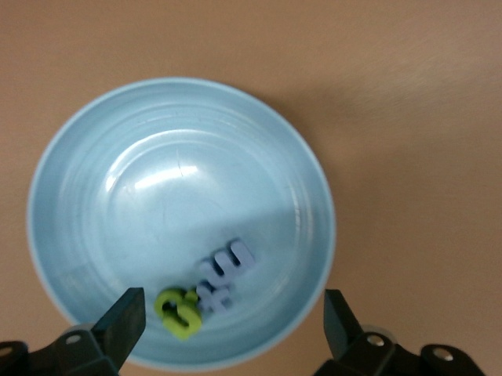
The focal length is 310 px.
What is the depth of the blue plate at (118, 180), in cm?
20.0
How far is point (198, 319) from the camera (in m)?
0.217
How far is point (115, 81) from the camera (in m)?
0.204
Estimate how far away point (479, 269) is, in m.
0.234
